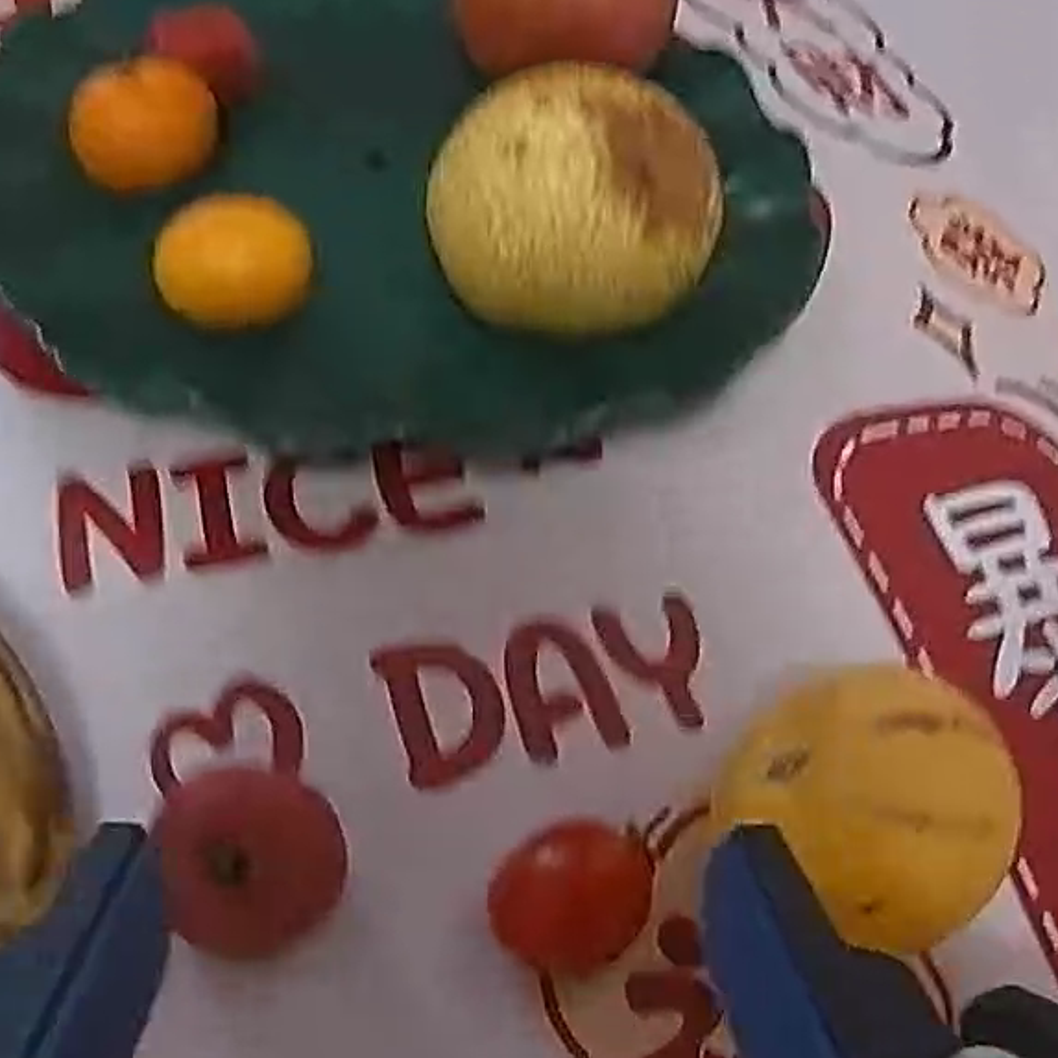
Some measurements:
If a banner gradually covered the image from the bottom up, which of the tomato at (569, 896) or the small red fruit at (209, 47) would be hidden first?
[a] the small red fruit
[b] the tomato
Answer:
[b]
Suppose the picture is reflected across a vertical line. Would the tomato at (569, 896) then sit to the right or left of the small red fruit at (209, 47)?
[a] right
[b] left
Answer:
[b]
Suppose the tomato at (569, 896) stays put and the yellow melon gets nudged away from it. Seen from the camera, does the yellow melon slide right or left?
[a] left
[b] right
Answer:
[b]
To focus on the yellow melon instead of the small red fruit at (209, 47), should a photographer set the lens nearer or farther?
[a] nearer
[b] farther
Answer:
[a]
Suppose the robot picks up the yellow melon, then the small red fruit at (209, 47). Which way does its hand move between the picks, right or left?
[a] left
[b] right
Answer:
[a]
